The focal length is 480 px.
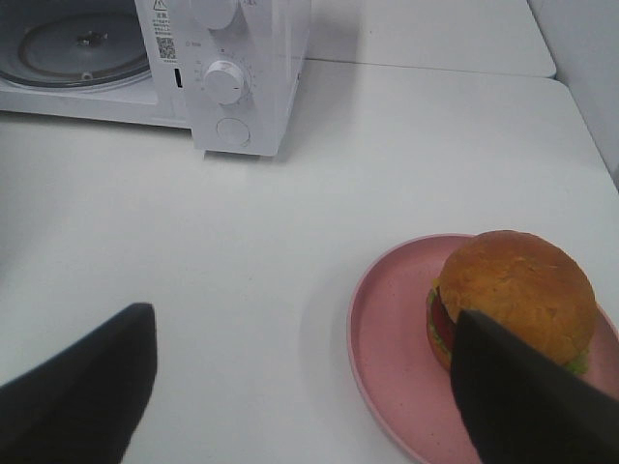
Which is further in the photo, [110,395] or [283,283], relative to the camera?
[283,283]

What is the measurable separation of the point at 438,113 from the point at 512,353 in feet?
1.797

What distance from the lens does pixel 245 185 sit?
1.681ft

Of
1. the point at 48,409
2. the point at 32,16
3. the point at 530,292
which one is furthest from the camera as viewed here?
the point at 32,16

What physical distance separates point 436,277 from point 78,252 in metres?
0.323

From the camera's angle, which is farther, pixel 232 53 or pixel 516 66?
pixel 516 66

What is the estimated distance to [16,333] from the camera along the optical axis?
387 millimetres

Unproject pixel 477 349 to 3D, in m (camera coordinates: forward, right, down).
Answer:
(0.104, 0.036, 0.029)

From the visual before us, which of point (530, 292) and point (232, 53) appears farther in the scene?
point (232, 53)

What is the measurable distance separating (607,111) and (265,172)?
0.393 m

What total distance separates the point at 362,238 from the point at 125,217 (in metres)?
0.232

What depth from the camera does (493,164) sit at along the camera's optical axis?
538 mm

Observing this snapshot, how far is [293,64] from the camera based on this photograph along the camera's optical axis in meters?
0.577

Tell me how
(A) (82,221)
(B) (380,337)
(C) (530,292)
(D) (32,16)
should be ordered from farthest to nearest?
(D) (32,16) > (A) (82,221) > (B) (380,337) > (C) (530,292)

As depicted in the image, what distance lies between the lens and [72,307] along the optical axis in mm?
404

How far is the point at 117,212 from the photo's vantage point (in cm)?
48.1

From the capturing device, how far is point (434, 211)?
48.8 cm

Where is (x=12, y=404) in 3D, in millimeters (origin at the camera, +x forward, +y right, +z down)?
(74, -45, 29)

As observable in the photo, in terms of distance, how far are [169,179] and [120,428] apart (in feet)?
1.450

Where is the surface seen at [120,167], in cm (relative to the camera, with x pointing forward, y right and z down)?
(52.5, -20.4, -5.1)

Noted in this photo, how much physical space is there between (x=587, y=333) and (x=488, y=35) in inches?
22.07

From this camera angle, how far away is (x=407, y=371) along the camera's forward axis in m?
0.364

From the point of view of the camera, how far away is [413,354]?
0.374 metres
